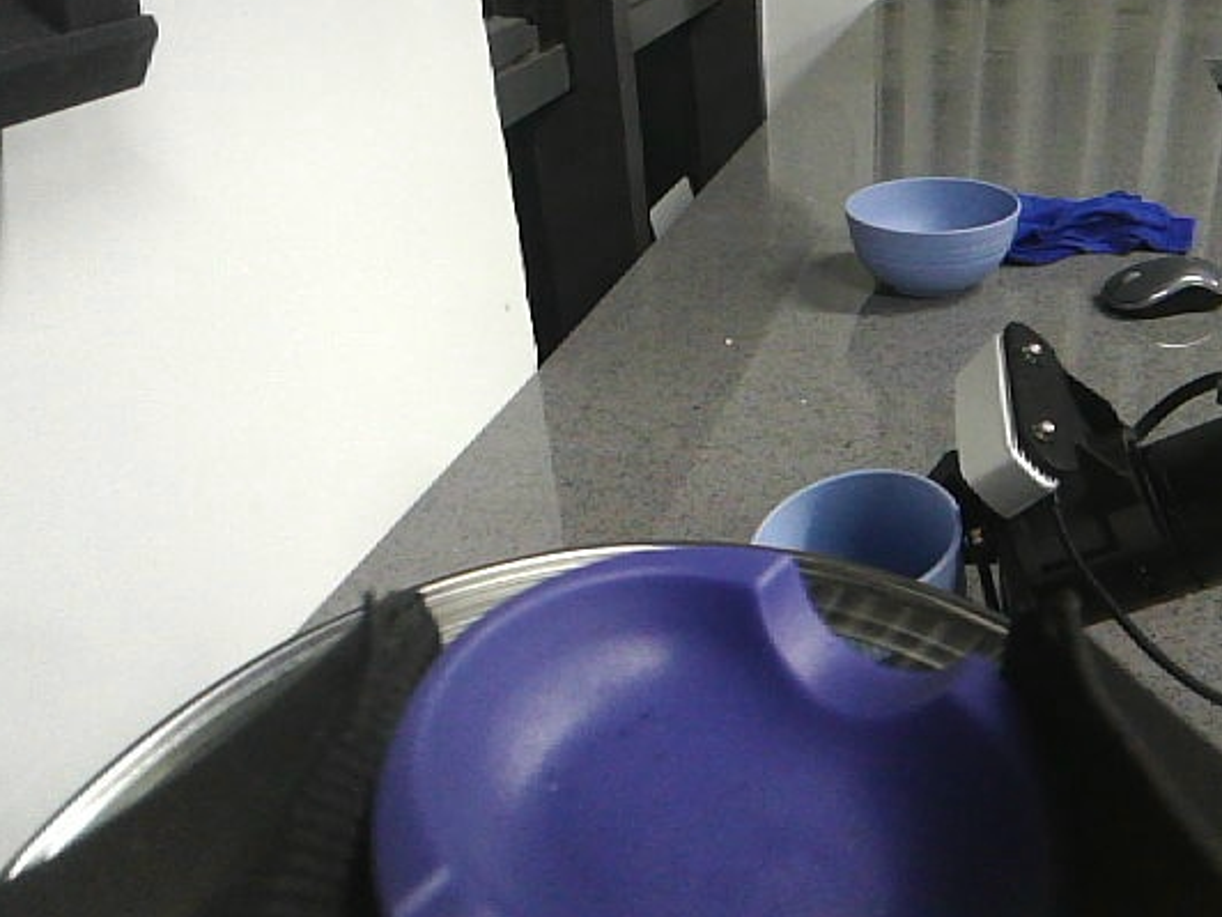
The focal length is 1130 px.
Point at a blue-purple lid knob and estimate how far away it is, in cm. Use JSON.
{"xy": [683, 752], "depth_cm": 9.2}
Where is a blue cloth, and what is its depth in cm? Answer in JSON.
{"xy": [1106, 224], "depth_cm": 101.0}
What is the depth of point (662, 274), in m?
1.01
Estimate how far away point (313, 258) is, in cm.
57.7
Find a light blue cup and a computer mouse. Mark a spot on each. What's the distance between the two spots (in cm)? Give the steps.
Light blue cup: at (853, 529), depth ≈ 48.4 cm
Computer mouse: at (1161, 281), depth ≈ 87.6 cm
Gap in the image plane ≈ 31.0 cm
Depth gap = 87.6 − 48.4 = 39.2 cm
Distance = √(gap in the image plane² + depth gap²) = √(31.0² + 39.2²) = 50.0 cm
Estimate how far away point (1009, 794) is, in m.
0.09
